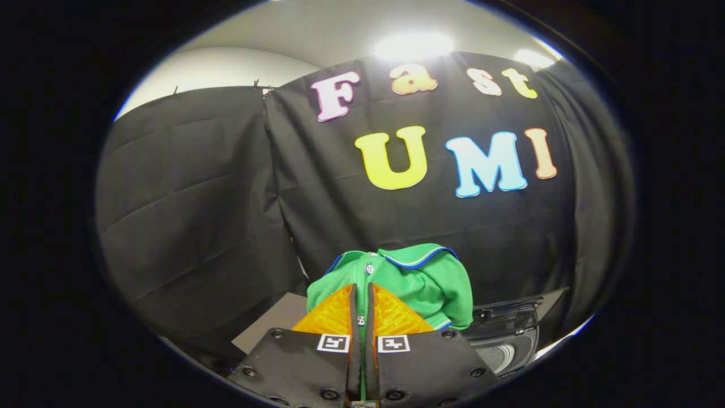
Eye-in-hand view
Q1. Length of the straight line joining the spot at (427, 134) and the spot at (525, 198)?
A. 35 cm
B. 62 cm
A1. B. 62 cm

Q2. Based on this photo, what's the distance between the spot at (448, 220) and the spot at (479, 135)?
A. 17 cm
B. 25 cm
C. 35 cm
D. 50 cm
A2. D. 50 cm

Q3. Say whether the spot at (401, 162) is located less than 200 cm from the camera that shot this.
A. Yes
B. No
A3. A. Yes

